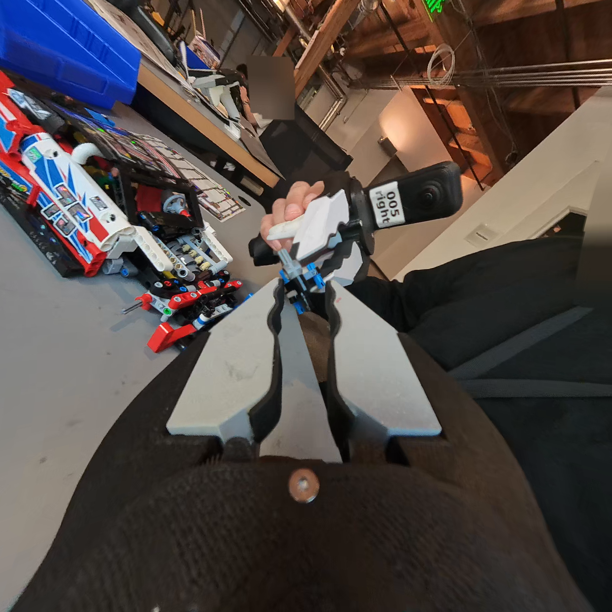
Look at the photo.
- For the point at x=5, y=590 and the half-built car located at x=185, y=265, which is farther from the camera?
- the half-built car located at x=185, y=265
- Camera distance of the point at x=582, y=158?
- 230.5 centimetres
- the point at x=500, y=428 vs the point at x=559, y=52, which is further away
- the point at x=559, y=52
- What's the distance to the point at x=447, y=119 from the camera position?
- 489.4 centimetres
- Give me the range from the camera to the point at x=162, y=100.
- 51.3 centimetres
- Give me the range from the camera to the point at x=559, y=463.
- 18.8 centimetres
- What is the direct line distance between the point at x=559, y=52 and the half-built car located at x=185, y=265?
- 470.7 centimetres
